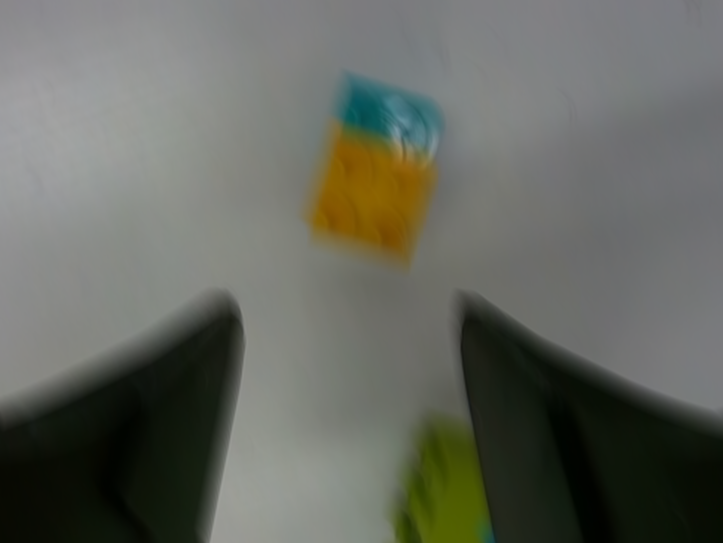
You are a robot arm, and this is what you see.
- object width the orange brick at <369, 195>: 31mm
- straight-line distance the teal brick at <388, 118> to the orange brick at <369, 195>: 27mm
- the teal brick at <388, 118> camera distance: 181mm
